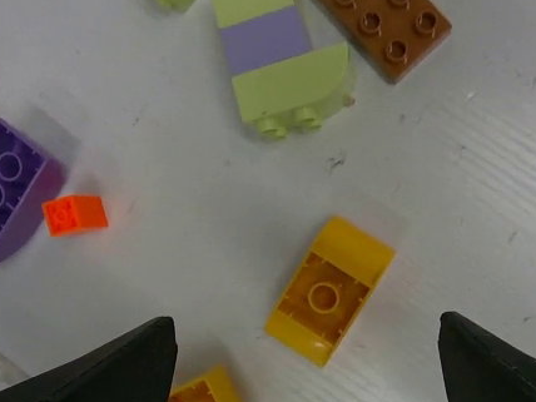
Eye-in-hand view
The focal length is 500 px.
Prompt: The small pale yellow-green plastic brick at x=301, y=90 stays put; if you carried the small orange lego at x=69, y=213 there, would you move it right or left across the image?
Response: right

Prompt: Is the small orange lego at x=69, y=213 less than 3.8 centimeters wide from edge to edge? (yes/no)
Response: yes

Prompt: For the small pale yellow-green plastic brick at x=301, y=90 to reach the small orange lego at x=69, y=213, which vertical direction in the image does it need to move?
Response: down

